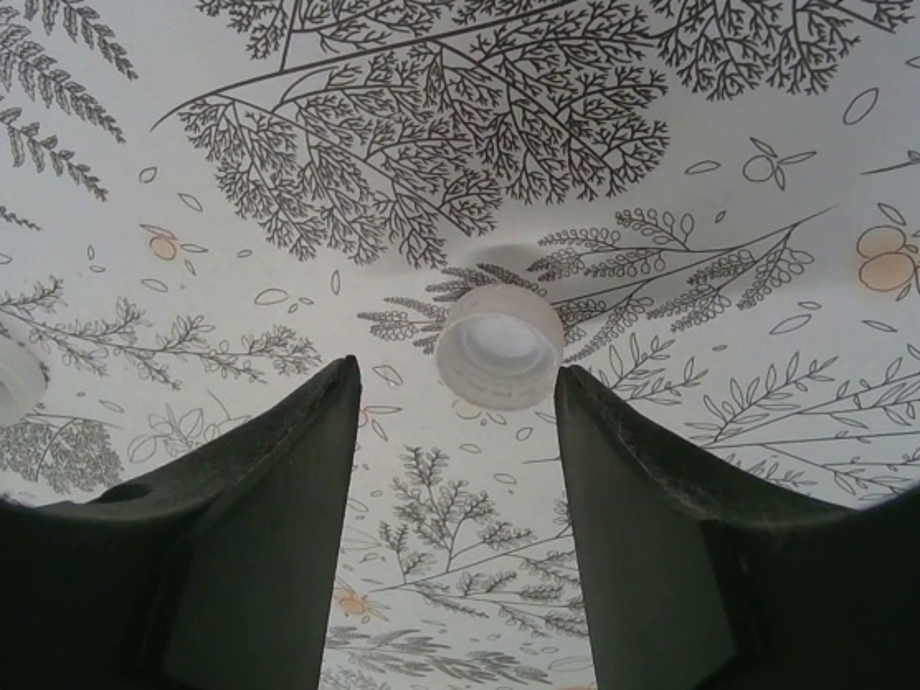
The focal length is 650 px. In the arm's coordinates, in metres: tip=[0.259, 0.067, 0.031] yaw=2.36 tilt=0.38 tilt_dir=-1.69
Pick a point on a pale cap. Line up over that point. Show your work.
Pale cap: pixel (501, 344)
Going straight down, the gripper lands at: (468, 341)
Offset right in the picture ≈ 0.008 m
Offset up in the picture ≈ -0.001 m
Picture right, in the arm's axes = (cos(yaw), sin(yaw)) = (cos(2.36), sin(2.36)) = (-0.710, 0.704)
Picture up, in the arm's axes = (-sin(yaw), cos(yaw)) = (-0.704, -0.710)
Move = offset right · picture right + offset up · picture up = 0.008 · (-0.710, 0.704) + (-0.001) · (-0.704, -0.710) = (-0.005, 0.006) m
Target = tip + move = (0.259, 0.067) + (-0.005, 0.006) = (0.254, 0.073) m
Distance to move = √((-0.005)² + 0.006²) = 0.008 m
Lined up already (within 0.02 m)? 0.008 < 0.02, so yes
